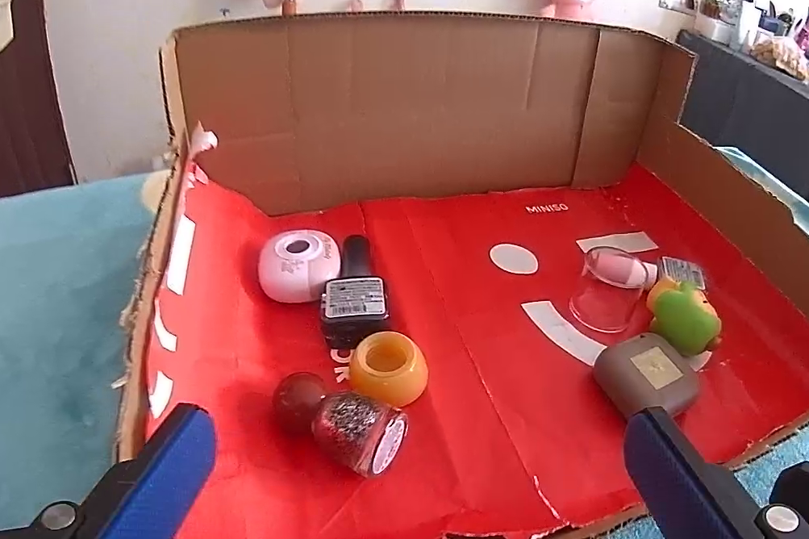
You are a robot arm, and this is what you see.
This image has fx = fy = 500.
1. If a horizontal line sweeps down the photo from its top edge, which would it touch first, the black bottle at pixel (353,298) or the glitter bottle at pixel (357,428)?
the black bottle
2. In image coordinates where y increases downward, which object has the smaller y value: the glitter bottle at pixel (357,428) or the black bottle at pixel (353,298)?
the black bottle
